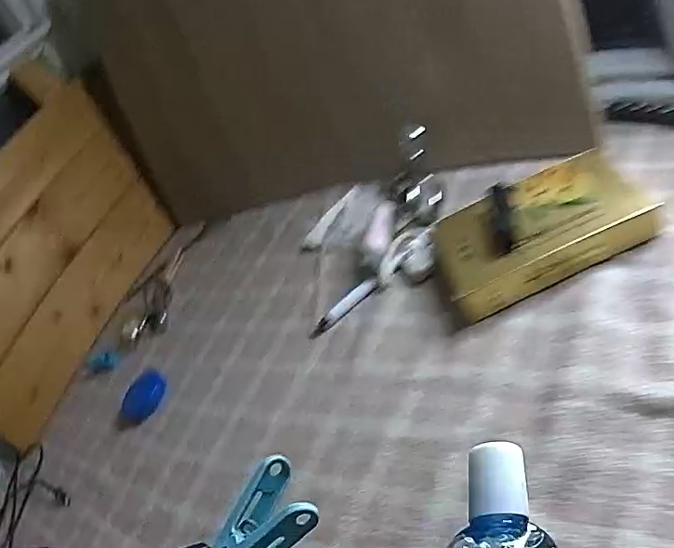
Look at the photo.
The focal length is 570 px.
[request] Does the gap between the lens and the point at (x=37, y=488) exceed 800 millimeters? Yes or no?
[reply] no
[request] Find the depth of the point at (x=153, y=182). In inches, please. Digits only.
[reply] 29.9
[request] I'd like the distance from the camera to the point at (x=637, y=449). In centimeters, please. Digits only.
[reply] 21.7
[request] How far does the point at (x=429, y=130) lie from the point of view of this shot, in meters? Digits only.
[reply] 0.482
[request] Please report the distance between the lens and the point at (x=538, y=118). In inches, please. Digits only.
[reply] 16.5
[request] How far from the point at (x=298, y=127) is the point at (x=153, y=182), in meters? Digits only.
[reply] 0.289
